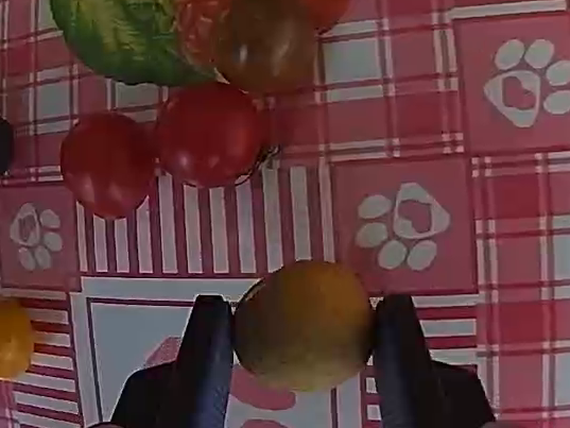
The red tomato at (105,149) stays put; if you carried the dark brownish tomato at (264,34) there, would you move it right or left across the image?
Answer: Left.
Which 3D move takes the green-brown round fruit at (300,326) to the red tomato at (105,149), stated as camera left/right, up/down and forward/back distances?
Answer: Left 4.3 centimeters, then up 3.1 centimeters, then forward 2.9 centimeters.
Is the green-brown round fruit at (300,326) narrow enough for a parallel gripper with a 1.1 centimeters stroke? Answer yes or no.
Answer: No.
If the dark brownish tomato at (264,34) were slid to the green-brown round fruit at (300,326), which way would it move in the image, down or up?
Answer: Down.
